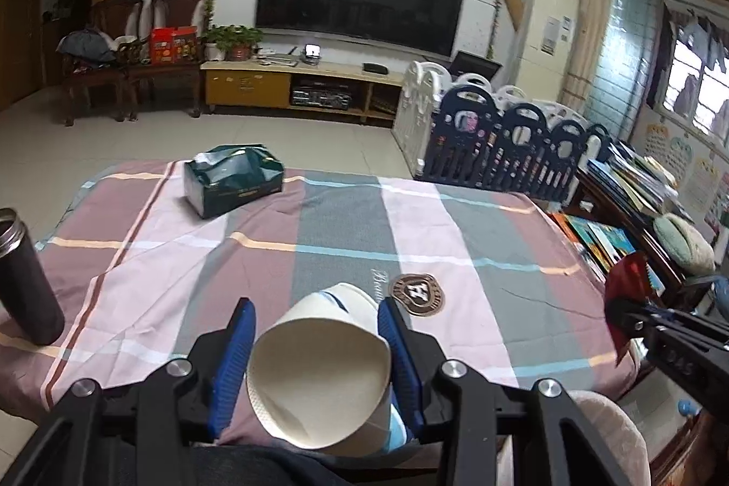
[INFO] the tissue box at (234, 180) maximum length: 173 mm.
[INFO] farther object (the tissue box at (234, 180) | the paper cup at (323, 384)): The tissue box.
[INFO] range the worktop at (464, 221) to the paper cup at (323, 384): 590 mm.
